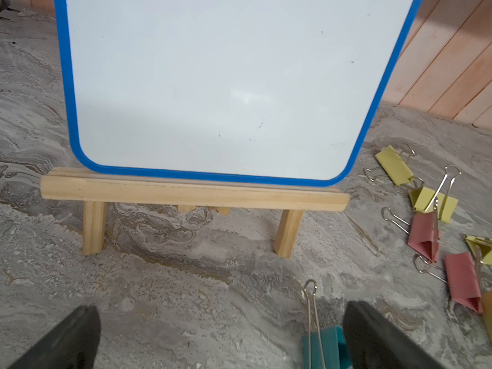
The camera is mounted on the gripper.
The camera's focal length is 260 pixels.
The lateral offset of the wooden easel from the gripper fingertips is 3.4 inches left.
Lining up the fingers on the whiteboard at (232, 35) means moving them 0.2 inches right and 3.2 inches up.
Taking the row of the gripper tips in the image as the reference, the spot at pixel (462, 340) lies below it.
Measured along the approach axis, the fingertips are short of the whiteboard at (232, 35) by 4.1 inches.
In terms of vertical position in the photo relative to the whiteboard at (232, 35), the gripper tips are further down.
